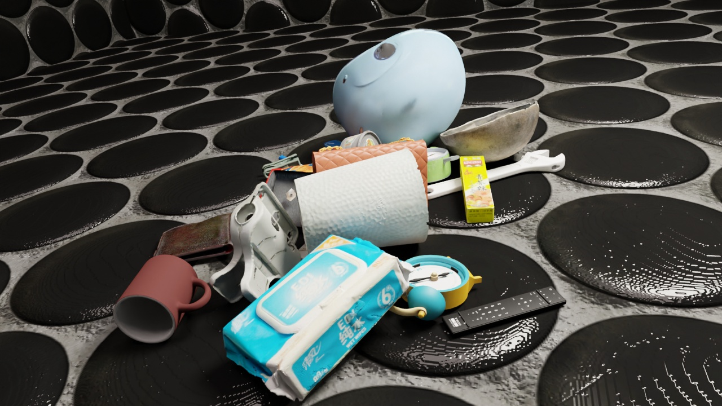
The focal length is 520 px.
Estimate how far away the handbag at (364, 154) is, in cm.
80.2
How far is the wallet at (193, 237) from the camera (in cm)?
79.4
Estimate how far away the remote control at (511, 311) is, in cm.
58.6
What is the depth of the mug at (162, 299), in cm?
63.1
